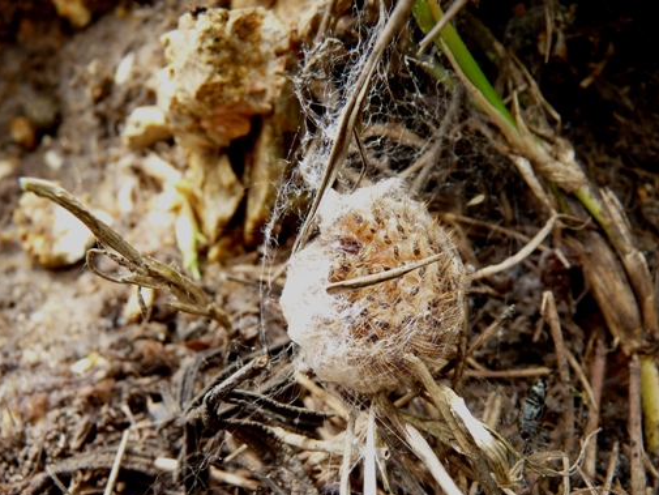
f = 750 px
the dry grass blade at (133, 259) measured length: 2.3 centimetres
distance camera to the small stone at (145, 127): 8.4 centimetres
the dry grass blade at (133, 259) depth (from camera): 6.4 centimetres
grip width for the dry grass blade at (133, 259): 0.3 centimetres
